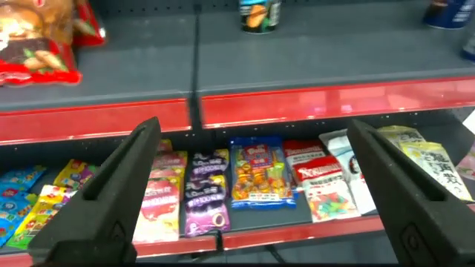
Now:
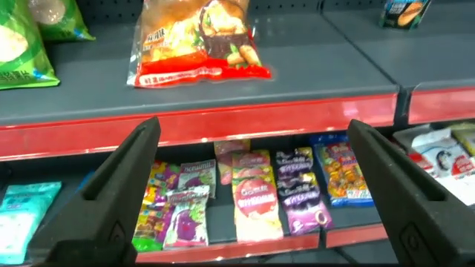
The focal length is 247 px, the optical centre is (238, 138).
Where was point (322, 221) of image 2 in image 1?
[219, 223]
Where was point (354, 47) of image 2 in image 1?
[194, 50]
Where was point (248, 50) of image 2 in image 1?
[45, 55]
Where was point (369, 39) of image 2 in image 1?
[217, 42]
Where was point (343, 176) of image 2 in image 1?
[251, 178]
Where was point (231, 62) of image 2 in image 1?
[31, 67]
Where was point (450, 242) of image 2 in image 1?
on the gripper
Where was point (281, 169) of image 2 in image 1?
[195, 171]
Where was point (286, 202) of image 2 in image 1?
[190, 203]
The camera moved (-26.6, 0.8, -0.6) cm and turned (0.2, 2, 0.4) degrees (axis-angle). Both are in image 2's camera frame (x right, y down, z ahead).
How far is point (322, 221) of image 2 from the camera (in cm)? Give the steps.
In image 1: (219, 223)
Lens distortion: small
Without the rotation = (219, 223) rotated by (-0.2, -2, -0.4) degrees = (211, 224)
Parallax in x = 211 - 322 = -111 px
Pixels from centre = 211 - 238 = -27 px
Depth = (focal length * move right - pixels from centre * move ahead) / parallax = (247 * (-26.6) - (-27) * (-0.6)) / (-111) = (-6570.2 - 16.2) / (-111) = -6586.4 / (-111) = 59.3 cm
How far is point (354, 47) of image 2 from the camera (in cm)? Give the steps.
In image 1: (194, 50)
Lens distortion: small
Without the rotation = (194, 50) rotated by (-0.2, -2, -0.4) degrees = (184, 51)
Parallax in x = 184 - 354 = -170 px
Pixels from centre = 184 - 238 = -54 px
Depth = (focal length * move right - pixels from centre * move ahead) / parallax = (247 * (-26.6) - (-54) * (-0.6)) / (-170) = (-6570.2 - 32.4) / (-170) = -6602.6 / (-170) = 38.8 cm
